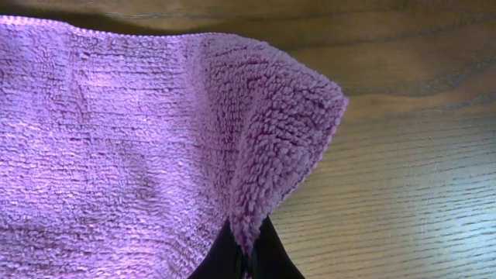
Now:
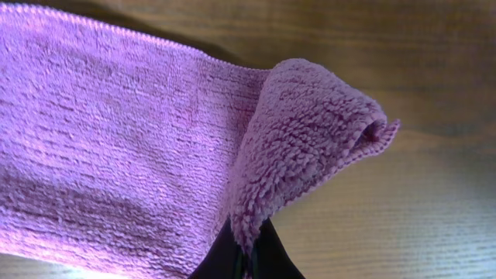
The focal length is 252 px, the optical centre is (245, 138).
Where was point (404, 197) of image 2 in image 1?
[372, 173]
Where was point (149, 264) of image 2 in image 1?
out of view
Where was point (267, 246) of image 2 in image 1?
on the gripper
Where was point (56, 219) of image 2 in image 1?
out of view
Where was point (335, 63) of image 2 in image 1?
[272, 19]
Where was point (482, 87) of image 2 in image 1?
[463, 30]
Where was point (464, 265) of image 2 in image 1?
[446, 240]
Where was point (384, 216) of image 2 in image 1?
[350, 197]
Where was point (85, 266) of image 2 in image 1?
out of view
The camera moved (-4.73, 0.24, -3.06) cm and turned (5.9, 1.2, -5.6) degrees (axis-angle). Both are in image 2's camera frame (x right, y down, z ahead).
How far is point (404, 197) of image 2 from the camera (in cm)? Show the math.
Match in image 1: (372, 173)
Lens distortion: small
With the camera's turn undone = (372, 173) rotated by (-5.9, -1.2, 5.6) degrees = (363, 212)
Disparity in x = 363 - 404 = -41 px
Pixels from centre = 363 - 245 = 118 px
Depth = (focal length · move right - pixels from centre · move ahead) / disparity = (252 · (-4.73) - 118 · (-3.06)) / (-41) = (-1191.96 - (-361.08)) / (-41) = -830.88 / (-41) = 20.3 cm
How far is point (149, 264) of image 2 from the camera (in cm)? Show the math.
Match in image 1: out of view, so can't triangulate
Depth ≈ 14.2 cm
